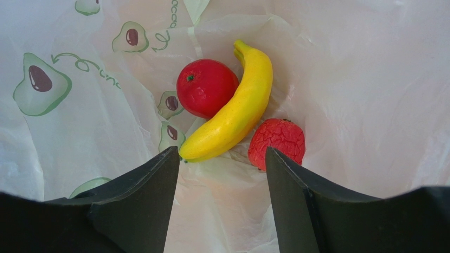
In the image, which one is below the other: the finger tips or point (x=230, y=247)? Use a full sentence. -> Point (x=230, y=247) appears below the finger tips in the image.
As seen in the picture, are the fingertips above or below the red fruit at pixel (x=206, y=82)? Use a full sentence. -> The fingertips appear below the red fruit at pixel (x=206, y=82) in the picture.
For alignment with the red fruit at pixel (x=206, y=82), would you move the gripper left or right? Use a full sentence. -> Horizontally, the red fruit at pixel (x=206, y=82) is offset from the gripper to the left.
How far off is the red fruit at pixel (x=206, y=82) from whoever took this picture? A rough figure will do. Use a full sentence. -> Seen from the camera, the red fruit at pixel (x=206, y=82) lies at a depth of 26 cm.
